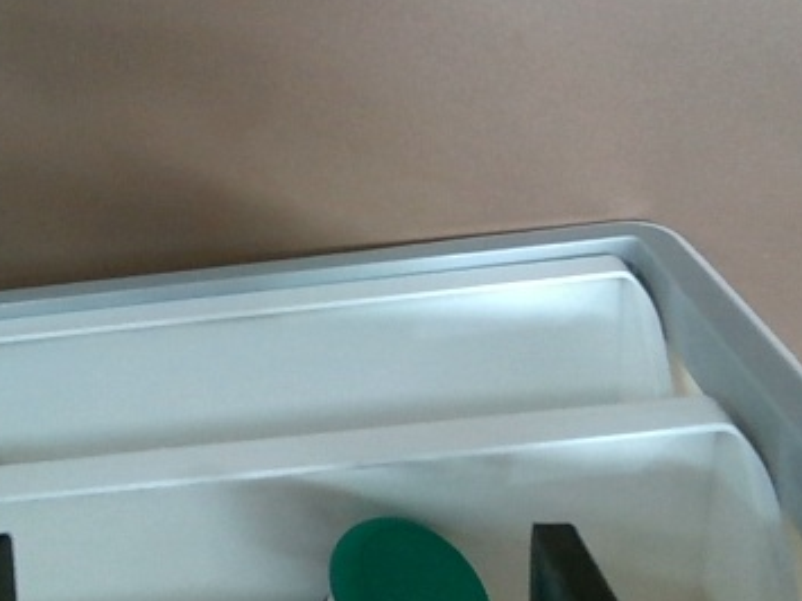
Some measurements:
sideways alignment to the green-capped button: Right 3 centimeters
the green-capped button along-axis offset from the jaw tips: 2 centimeters
